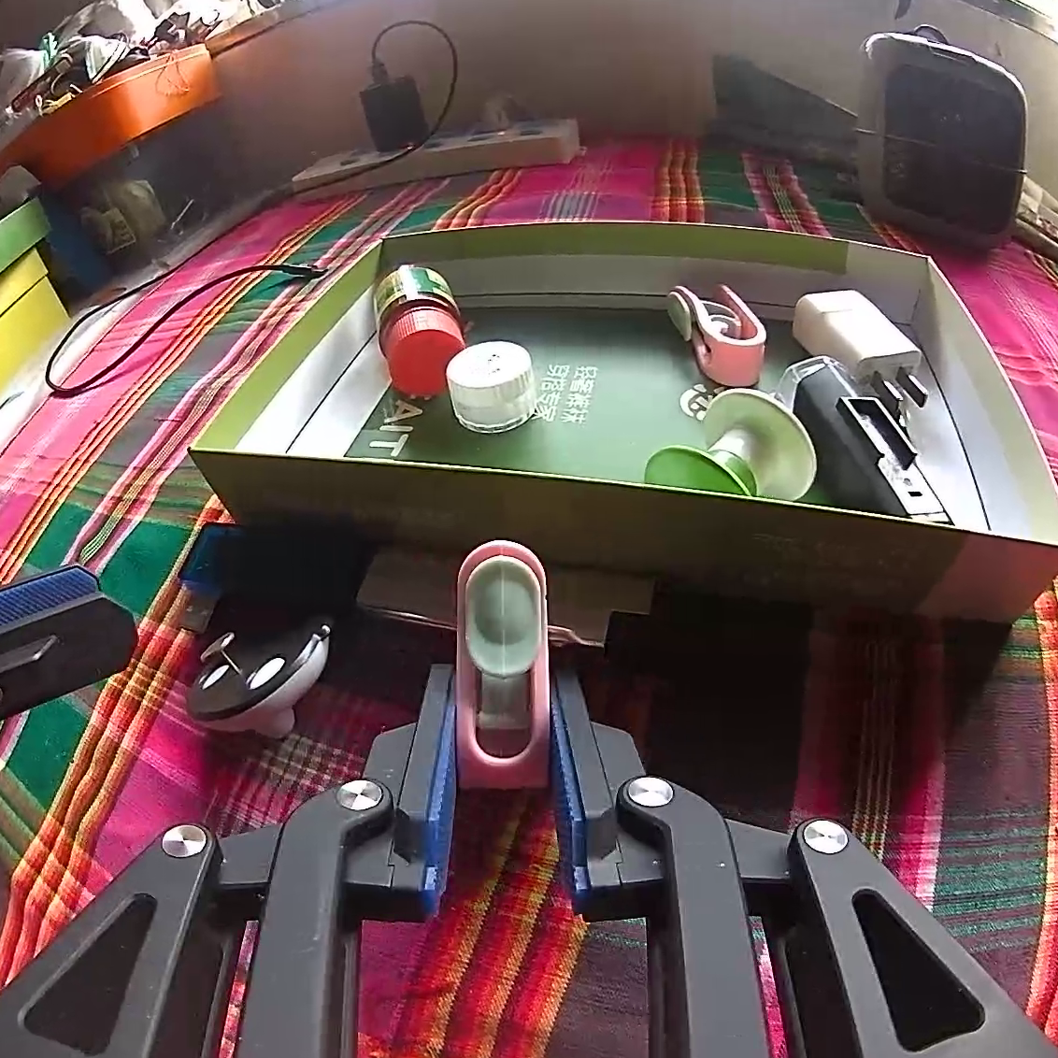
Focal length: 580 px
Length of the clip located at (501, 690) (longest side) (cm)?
4.8 cm.
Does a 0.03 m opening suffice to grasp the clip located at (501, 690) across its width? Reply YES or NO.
YES
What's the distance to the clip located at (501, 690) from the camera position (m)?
That's 0.105 m.
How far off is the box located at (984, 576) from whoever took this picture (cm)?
Maybe 9.9 cm.
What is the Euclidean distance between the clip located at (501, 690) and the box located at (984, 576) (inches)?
4.6 in
